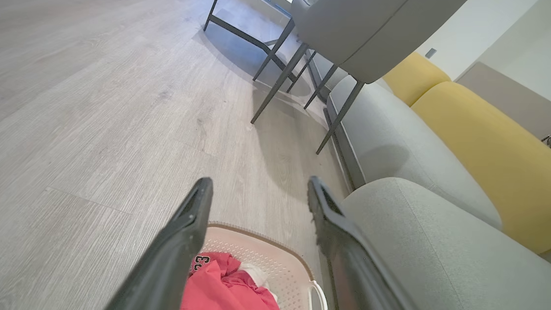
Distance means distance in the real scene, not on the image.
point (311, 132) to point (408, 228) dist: 35.4 inches
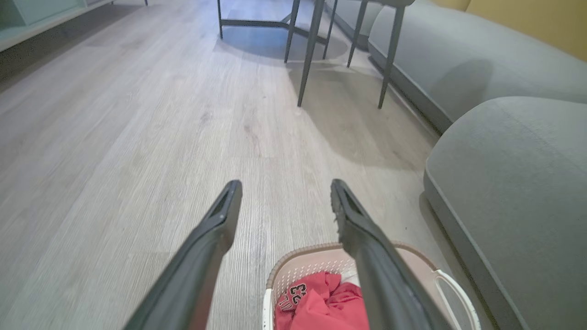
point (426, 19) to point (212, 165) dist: 46.1 inches
